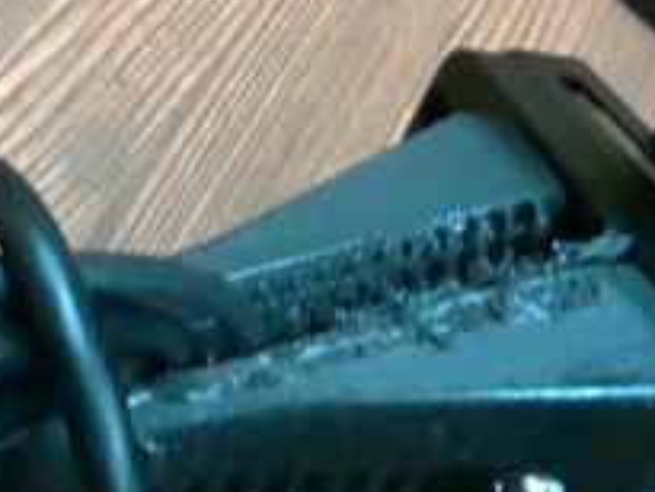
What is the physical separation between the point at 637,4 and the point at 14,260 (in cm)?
8.8

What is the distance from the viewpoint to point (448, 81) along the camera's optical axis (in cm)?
16.0

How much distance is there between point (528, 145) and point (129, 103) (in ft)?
1.092

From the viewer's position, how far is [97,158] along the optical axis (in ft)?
1.424

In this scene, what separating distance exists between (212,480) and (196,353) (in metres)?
0.015

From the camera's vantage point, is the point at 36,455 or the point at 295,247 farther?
the point at 295,247

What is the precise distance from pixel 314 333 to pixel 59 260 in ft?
0.161

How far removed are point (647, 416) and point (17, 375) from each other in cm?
6.6

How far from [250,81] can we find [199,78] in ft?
0.090

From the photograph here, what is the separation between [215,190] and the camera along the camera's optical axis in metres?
0.459

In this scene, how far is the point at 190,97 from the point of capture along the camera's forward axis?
470 mm

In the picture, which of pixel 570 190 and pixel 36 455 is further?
pixel 570 190

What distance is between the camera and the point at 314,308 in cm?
12.3

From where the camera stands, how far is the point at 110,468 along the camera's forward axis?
7.8 cm

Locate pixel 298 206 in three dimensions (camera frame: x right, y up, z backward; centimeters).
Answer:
(-0.4, 0.5, -12.9)

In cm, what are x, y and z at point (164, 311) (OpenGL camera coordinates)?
(-1.7, -0.7, -10.4)

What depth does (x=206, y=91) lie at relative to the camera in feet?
1.562

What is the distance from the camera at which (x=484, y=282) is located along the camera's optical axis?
0.119 metres

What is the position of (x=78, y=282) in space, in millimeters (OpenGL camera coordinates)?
(-19, -3, -79)

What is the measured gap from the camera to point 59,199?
0.417 m
